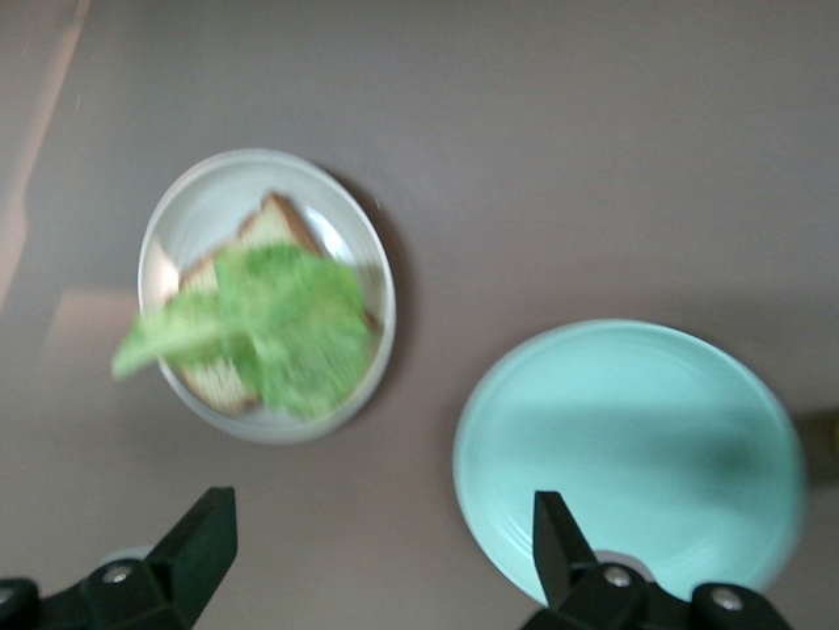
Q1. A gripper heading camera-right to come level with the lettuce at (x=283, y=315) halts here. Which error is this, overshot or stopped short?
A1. overshot

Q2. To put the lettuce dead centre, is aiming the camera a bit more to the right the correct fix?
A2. no

